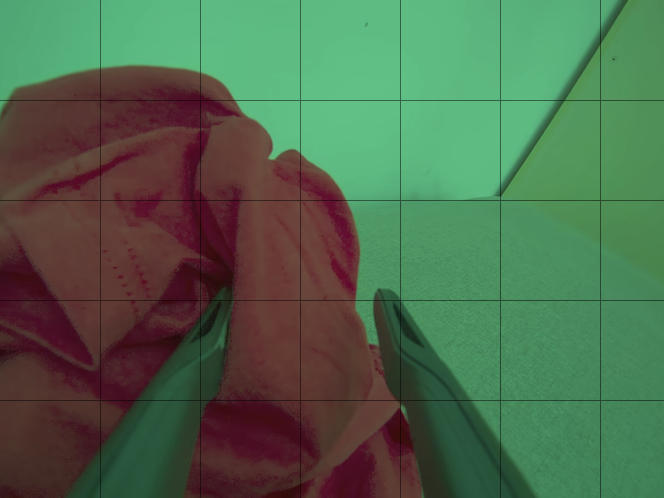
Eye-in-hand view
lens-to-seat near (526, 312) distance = 282 mm
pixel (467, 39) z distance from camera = 526 mm
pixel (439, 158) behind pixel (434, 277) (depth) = 377 mm
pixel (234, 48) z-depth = 337 mm
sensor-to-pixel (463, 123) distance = 641 mm
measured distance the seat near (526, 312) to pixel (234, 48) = 362 mm
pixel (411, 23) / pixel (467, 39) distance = 127 mm
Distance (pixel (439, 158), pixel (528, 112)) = 242 mm
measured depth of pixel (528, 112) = 734 mm
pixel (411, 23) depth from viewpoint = 451 mm
